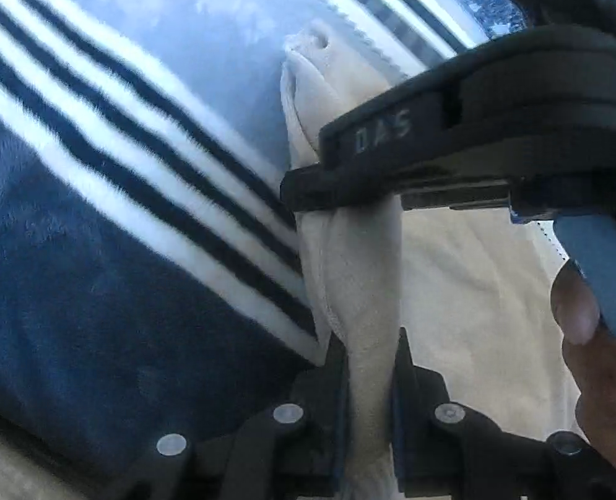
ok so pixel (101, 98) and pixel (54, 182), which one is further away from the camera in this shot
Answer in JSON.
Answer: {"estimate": "pixel (101, 98)"}
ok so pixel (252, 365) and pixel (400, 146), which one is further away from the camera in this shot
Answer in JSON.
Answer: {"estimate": "pixel (252, 365)"}
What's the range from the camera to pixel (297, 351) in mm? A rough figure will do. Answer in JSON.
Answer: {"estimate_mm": 201}
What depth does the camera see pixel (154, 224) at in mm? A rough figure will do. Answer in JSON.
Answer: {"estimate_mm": 184}
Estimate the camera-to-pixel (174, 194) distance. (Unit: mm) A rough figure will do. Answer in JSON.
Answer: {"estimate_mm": 196}
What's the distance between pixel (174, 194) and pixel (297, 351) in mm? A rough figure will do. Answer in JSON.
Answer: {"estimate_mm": 107}
